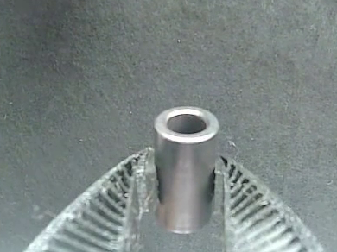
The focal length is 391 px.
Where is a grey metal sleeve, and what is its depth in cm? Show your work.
Position in the image: (185, 177)
Edge pixels: (186, 106), (186, 233)
Size in the image = 233 − 106 = 127 px
True size ≈ 4.2 cm
Depth = focal length × true size / size in the image = 391 × 4.2 / 127 = 12.9 cm
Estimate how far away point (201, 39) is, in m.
0.24
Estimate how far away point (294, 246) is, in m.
0.09
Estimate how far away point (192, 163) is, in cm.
11.8
